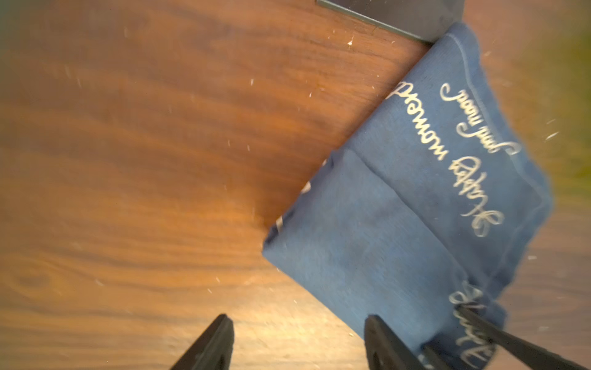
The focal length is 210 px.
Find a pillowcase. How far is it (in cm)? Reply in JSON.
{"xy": [399, 208], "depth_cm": 17.5}
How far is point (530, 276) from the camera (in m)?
0.24
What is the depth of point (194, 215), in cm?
15.9
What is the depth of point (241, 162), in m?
0.17
